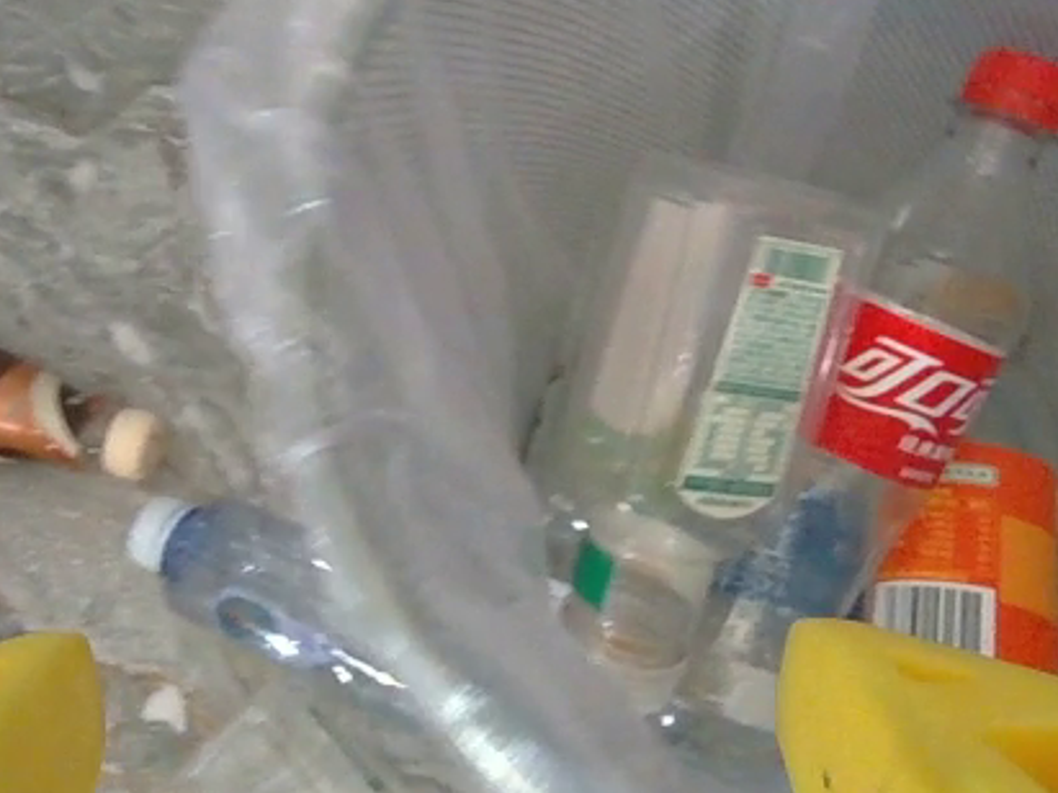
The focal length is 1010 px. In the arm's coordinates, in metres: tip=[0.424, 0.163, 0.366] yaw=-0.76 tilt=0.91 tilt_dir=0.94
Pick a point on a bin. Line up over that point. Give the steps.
Bin: at (245, 114)
Where the gripper would land: (514, 721)
Error right in the picture ~ -0.050 m
Error up in the picture ~ 0.119 m
Picture right, in the arm's axes = (cos(yaw), sin(yaw)) = (cos(-0.76), sin(-0.76)) = (0.725, -0.689)
Picture up, in the arm's axes = (-sin(yaw), cos(yaw)) = (0.689, 0.725)
Move = error right * picture right + error up * picture up = -0.050 * (0.725, -0.689) + 0.119 * (0.689, 0.725) = (0.046, 0.121) m
Target = tip + move = (0.424, 0.163) + (0.046, 0.121) = (0.470, 0.284) m
Distance to move = sqrt(0.046**2 + 0.121**2) = 0.129 m
Lined up to begin with (within 0.02 m)? 0.129 >= 0.02, so no
